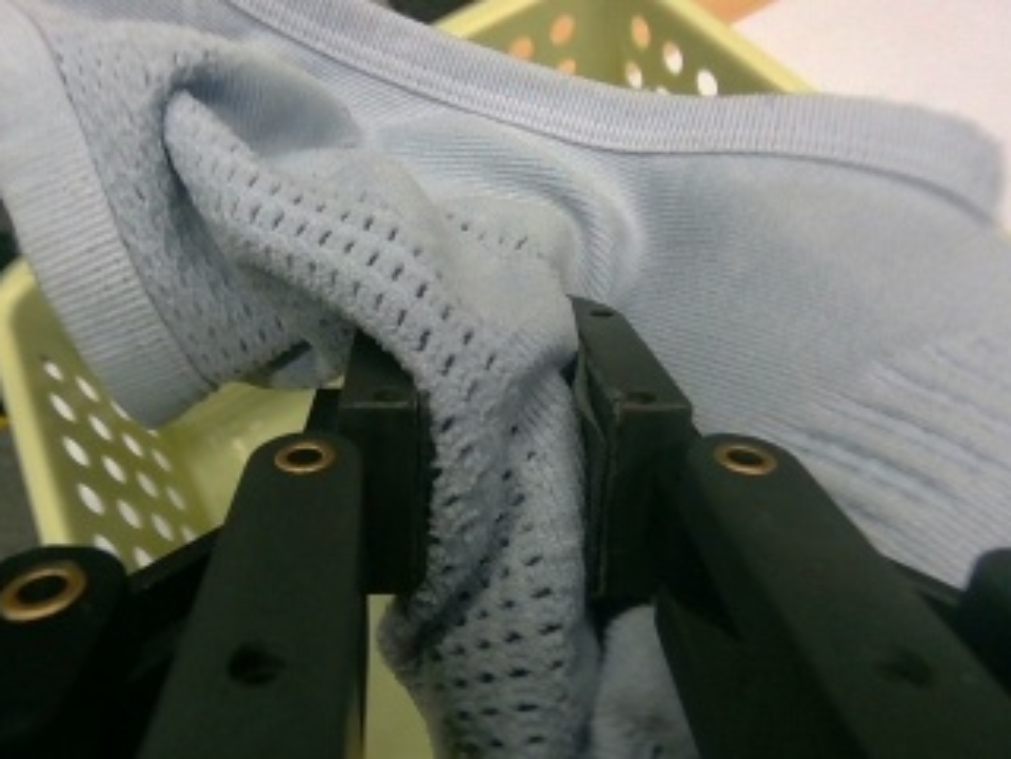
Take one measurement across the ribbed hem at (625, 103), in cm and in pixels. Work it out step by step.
Real span ~ 13.7 cm
Edge pixels: (292, 39), (1000, 175)
Apparent span = sqrt((1000 - 292)**2 + (175 - 39)**2) = 721 px
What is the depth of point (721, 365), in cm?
12.6
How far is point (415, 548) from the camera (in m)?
0.087
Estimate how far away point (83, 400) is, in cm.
20.1
